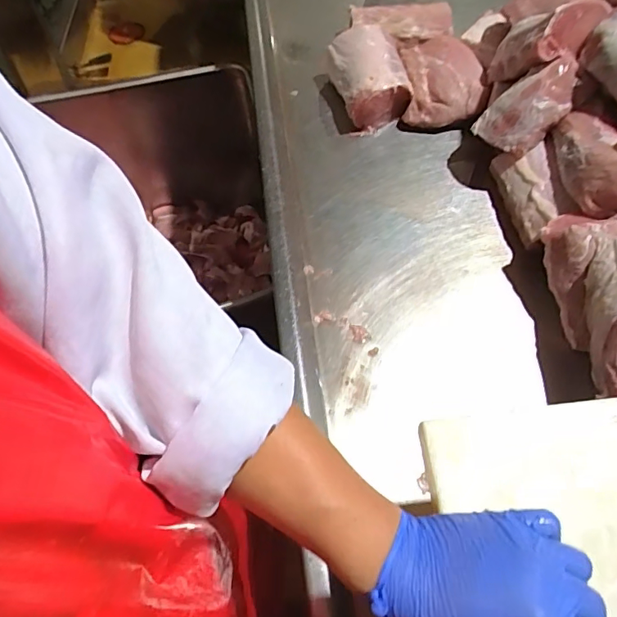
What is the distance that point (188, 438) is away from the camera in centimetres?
27.2

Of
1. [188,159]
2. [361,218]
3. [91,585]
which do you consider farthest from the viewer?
[188,159]

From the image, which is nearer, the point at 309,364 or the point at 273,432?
the point at 273,432

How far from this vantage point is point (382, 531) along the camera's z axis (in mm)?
290

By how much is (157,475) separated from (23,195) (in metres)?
0.164

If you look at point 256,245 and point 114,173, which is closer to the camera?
point 114,173

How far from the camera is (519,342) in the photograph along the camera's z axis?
607 millimetres

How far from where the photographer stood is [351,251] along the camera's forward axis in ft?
2.297

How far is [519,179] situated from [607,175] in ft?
0.434

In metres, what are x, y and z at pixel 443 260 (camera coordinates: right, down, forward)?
(0.187, -0.067, 0.685)

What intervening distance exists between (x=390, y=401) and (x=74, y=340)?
403 mm

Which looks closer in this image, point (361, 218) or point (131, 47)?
point (361, 218)

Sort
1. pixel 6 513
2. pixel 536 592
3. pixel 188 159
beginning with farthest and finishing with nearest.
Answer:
pixel 188 159
pixel 536 592
pixel 6 513

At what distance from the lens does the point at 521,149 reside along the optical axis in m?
0.705

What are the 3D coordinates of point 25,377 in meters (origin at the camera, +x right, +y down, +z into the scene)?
(-0.113, 0.028, 0.198)

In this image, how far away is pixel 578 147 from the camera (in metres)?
0.656

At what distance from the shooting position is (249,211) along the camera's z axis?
61.14 inches

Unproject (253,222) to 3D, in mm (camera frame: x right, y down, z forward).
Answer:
(-171, -268, 1527)

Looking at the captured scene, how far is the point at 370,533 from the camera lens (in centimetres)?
28.4

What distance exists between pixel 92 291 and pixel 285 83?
0.793 metres

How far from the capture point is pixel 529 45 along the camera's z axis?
714 mm

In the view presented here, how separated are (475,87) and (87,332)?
778 mm

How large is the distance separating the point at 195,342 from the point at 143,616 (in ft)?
0.468
